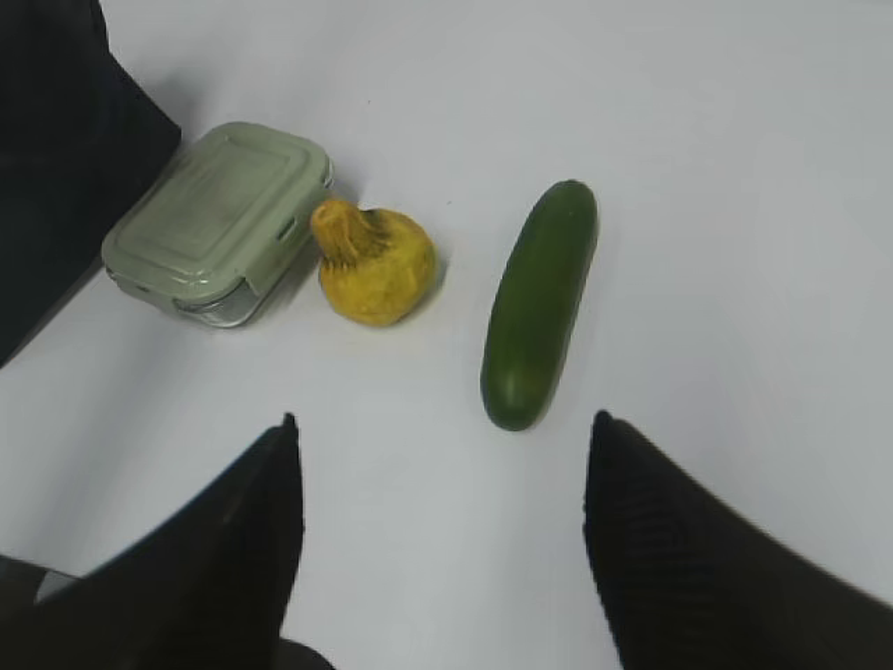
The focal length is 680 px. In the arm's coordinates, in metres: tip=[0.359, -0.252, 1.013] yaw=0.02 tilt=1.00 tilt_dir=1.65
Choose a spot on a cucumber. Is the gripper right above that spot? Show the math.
Cucumber: pixel (539, 300)
Spot straight below the gripper: (478, 643)
Offset right in the image ≈ 0.042 m
Offset up in the image ≈ 0.172 m
Image right, in the arm's axes = (cos(yaw), sin(yaw)) = (cos(0.02), sin(0.02)) = (1.000, 0.020)
Image up, in the arm's axes = (-sin(yaw), cos(yaw)) = (-0.020, 1.000)
Move = offset right × image right + offset up × image up = 0.042 × (1.000, 0.020) + 0.172 × (-0.020, 1.000) = (0.039, 0.173) m
Goal = tip + move = (0.359, -0.252) + (0.039, 0.173) = (0.398, -0.079) m
Length of the move = √(0.039² + 0.173²) = 0.177 m
Lined up (within 0.02 m)? 0.177 ≥ 0.02, so no
